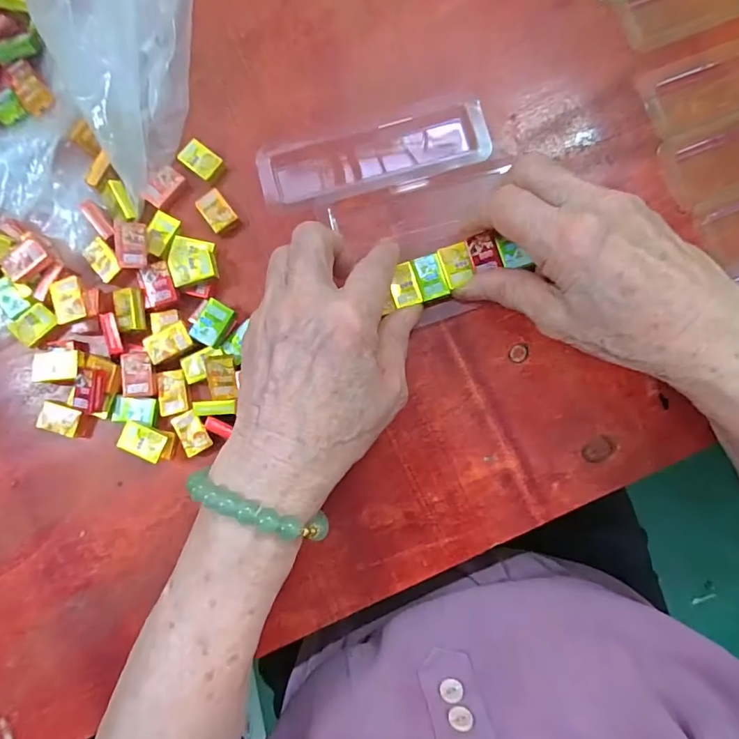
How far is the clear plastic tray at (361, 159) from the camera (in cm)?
28.1
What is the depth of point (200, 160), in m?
0.28
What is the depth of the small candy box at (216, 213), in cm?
28.1
